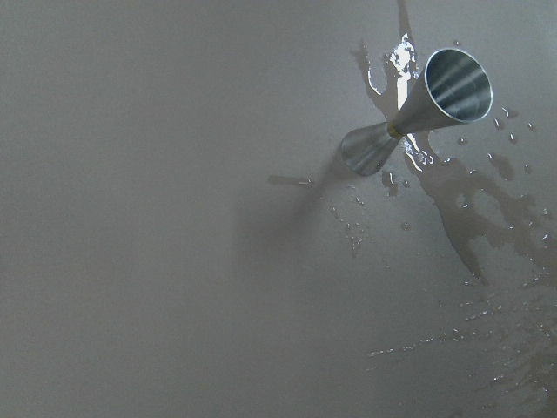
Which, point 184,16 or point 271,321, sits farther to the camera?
point 184,16

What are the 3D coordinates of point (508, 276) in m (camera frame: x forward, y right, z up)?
(0.355, 0.202, -0.057)

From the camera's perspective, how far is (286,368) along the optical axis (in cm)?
28.3

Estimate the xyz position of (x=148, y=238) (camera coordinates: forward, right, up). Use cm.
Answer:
(27.8, -9.0, -1.8)

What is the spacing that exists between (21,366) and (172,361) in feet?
0.289

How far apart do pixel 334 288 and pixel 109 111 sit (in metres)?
0.210

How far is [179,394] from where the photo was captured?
261 millimetres

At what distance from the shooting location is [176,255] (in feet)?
0.921

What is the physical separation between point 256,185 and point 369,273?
0.112 metres

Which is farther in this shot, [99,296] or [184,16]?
[184,16]

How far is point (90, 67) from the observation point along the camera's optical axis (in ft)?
0.969

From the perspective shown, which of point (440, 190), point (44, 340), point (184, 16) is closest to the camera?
point (44, 340)

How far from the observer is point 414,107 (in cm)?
25.1

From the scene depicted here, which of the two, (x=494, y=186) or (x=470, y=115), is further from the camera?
(x=494, y=186)

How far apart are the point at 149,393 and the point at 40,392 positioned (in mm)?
63

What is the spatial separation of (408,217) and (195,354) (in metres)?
0.201

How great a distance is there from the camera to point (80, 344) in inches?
9.91

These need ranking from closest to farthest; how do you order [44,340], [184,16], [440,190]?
[44,340] → [184,16] → [440,190]

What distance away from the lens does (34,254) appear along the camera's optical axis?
0.841 ft

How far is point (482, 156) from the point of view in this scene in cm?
37.9

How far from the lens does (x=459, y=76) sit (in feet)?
0.826

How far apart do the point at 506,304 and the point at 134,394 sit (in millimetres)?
303

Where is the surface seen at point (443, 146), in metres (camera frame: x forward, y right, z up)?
(0.368, 0.150, 0.059)
